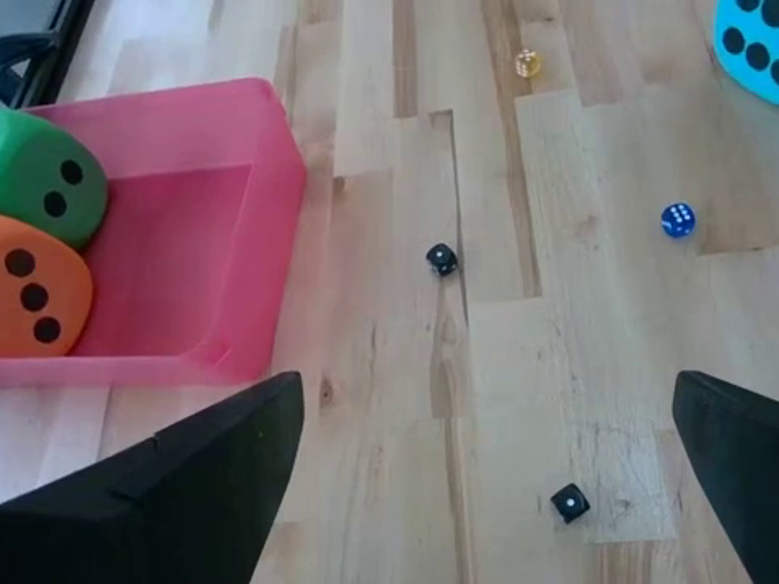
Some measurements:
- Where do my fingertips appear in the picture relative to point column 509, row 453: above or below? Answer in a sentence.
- In the picture, the fingertips are above point column 509, row 453.
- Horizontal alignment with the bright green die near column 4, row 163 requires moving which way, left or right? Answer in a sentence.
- The bright green die near column 4, row 163 lies to the gripper's left.
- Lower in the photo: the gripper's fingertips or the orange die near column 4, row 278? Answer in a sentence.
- In the photo, the gripper's fingertips appear lower than the orange die near column 4, row 278.
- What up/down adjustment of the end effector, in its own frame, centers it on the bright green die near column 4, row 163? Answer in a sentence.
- The up/down move of the end effector in its own frame that lines it up with the bright green die near column 4, row 163 is 24 millimetres up.
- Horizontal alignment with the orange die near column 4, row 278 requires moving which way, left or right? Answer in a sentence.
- The orange die near column 4, row 278 lies to the gripper's left.
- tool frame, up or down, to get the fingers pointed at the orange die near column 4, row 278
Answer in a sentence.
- In the gripper frame, pointing straight at the orange die near column 4, row 278 requires the gripper to move down.
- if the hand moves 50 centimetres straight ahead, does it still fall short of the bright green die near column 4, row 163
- no
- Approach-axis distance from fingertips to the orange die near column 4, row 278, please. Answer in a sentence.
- Moving straight along its axis, the tool tip reaches the level of the orange die near column 4, row 278 after 186 millimetres.
